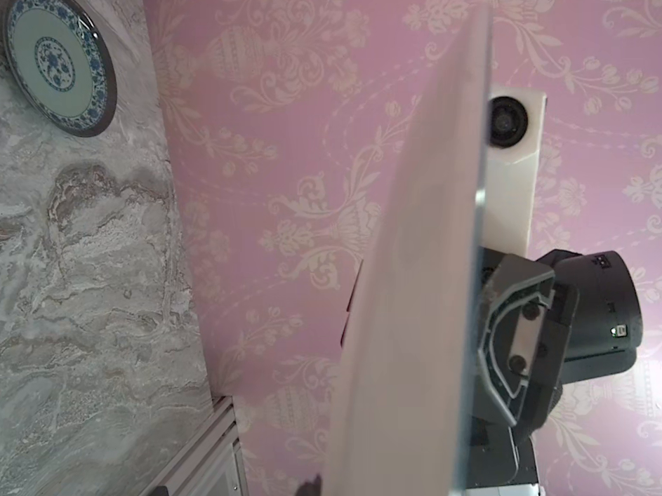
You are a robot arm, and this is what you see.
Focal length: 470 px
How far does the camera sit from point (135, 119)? Close to 65.7 cm.
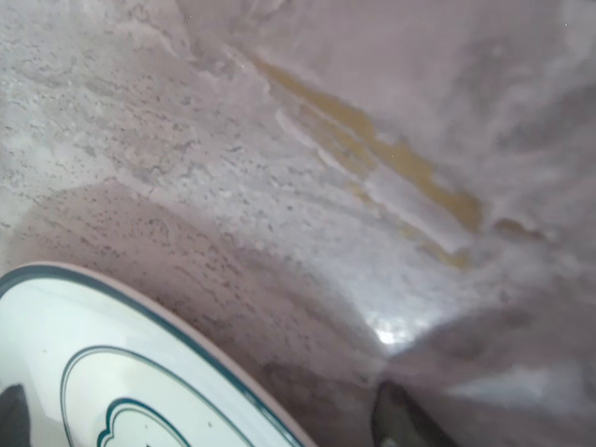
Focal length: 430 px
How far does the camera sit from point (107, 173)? Close to 11.4 cm.
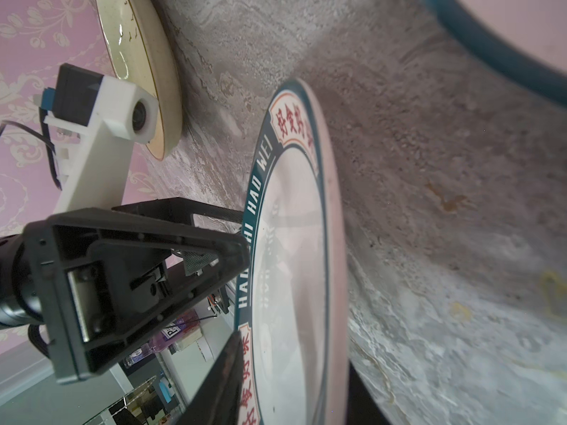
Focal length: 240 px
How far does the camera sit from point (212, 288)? Close to 11.6 cm.
